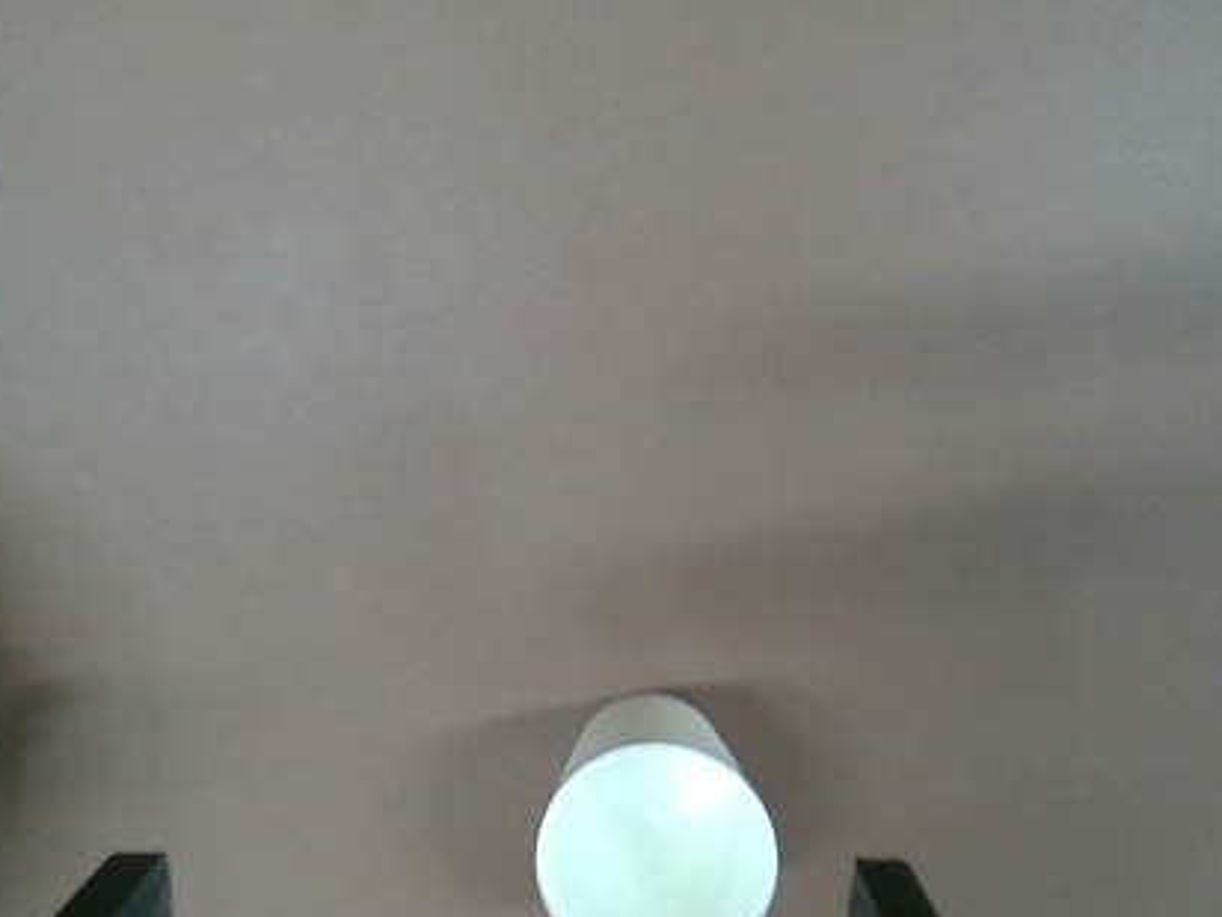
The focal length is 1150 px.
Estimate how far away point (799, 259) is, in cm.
41.8
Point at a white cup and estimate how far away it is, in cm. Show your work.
Position in the image: (654, 859)
Edges: (545, 909), (746, 783)
Apparent size = √((746 − 545)² + (909 − 783)²) = 237 px
Actual size ≈ 7.3 cm
Distance = focal length × actual size / apparent size = 1150 × 7.3 / 237 = 35.4 cm
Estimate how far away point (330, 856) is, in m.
0.455
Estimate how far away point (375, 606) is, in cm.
44.0
